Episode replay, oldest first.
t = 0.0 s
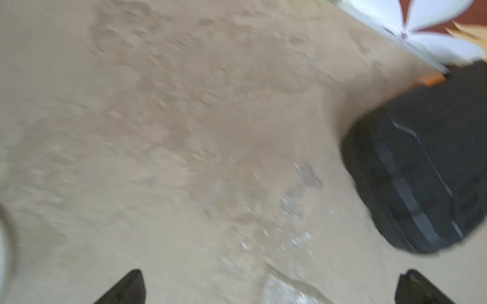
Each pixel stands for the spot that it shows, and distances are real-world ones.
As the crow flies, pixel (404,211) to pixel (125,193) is 24.5cm.
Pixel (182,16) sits 31.7cm from the camera.
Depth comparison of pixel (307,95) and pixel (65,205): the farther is pixel (307,95).
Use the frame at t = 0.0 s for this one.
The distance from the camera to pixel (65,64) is 27.6cm.
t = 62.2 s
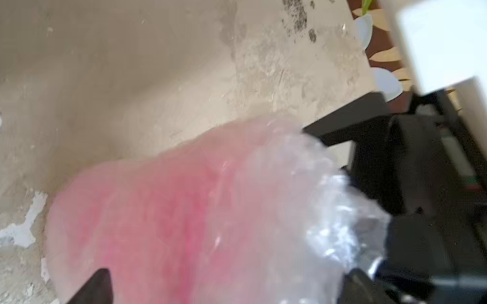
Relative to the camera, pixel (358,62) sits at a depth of 54.1cm.
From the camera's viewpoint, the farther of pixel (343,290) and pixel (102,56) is pixel (102,56).
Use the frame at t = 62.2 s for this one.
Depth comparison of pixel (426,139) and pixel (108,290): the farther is pixel (426,139).
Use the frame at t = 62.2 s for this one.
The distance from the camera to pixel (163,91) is 28.7cm.
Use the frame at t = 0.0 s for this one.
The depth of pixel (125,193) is 25.0cm.
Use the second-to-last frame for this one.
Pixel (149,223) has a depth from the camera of 24.7cm.
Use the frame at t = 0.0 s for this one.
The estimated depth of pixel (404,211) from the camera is 22.7cm.
